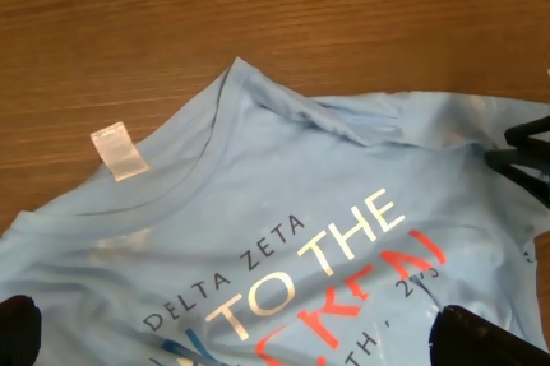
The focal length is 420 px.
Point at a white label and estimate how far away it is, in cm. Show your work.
Location: (116, 152)
Edge pixels: (104, 127), (133, 175)
Span in pixels = √((133 − 104)² + (175 − 127)²) = 56 px
Physical span ≈ 4.5 cm
Distance from the camera = focal length × physical span / span in pixels = 420 × 4.5 / 56 = 33.8 cm
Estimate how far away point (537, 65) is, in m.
0.415
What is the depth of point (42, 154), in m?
0.314
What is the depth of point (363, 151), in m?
0.358
